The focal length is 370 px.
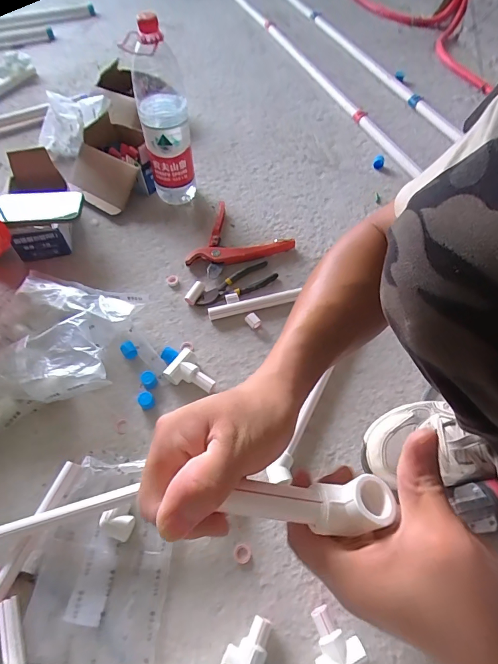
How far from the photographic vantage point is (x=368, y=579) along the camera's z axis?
0.21 m

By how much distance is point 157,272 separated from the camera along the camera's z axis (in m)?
0.71

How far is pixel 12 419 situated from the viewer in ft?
1.78

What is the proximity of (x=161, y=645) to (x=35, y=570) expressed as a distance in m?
0.18

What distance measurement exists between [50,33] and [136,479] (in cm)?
148.0

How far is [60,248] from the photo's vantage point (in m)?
0.71

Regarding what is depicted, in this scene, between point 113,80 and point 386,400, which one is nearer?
point 386,400

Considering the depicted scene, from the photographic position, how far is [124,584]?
453 millimetres

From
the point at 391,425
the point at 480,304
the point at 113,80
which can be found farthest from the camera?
the point at 113,80

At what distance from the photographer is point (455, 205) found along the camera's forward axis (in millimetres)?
171

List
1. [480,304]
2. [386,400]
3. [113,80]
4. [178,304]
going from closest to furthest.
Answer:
[480,304]
[386,400]
[178,304]
[113,80]

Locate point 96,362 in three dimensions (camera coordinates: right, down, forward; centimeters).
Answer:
(-21.9, 4.4, 52.7)

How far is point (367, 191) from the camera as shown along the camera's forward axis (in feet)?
2.73

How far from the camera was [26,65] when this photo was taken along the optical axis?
3.565 feet

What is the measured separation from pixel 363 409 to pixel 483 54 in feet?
4.05

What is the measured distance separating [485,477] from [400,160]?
2.387 feet

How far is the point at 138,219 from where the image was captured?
0.77m

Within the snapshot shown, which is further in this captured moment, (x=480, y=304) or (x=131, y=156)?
(x=131, y=156)

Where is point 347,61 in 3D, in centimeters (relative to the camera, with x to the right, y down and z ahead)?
(29.0, -80.3, 109.1)

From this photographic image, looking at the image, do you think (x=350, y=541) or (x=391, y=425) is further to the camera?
(x=391, y=425)

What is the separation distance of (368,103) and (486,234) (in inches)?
42.10

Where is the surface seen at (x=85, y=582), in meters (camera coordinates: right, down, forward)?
(-0.199, 0.306, 0.452)

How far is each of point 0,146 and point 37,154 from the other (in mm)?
281
